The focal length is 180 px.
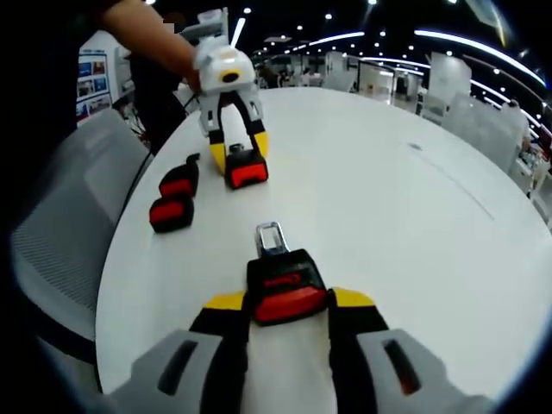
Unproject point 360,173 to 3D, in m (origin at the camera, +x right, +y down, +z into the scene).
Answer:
(0.117, -0.056, 0.248)

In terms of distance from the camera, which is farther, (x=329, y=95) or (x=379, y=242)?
(x=329, y=95)

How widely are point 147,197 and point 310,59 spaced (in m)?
6.433

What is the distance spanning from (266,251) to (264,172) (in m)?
0.106

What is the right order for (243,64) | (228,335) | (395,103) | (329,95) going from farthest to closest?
(395,103) → (329,95) → (243,64) → (228,335)

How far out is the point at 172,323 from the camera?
0.349 feet

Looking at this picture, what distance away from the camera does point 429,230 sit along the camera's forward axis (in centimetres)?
16.3

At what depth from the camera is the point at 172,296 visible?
124 mm

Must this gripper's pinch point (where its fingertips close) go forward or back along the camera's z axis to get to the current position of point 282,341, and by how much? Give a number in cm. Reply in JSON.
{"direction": "back", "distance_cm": 2.4}

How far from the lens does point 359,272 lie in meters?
0.138

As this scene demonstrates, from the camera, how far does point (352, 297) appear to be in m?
0.089

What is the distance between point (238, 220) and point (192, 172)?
106 mm

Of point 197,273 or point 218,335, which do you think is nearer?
point 218,335

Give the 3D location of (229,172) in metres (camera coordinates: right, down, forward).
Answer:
(-0.063, -0.047, 0.214)

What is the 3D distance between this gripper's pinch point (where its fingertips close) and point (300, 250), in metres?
0.035

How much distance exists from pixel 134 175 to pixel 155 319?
13.06 inches

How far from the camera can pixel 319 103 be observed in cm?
66.1

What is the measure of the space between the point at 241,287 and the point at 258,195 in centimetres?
11.6

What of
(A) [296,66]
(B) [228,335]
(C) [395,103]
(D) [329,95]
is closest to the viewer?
(B) [228,335]

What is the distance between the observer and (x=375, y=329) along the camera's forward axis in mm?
61

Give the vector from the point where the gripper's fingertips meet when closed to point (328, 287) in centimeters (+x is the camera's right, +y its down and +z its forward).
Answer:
(3.2, -0.2, 0.5)

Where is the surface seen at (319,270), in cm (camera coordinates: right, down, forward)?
(3.1, 4.8, 14.3)

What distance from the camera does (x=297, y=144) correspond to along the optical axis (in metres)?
0.330

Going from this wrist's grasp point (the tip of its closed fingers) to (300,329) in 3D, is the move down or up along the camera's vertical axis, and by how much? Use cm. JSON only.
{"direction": "down", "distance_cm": 2.0}

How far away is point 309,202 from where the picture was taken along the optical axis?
0.676 ft

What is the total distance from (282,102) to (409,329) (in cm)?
87.1

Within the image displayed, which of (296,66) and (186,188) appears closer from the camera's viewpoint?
(186,188)
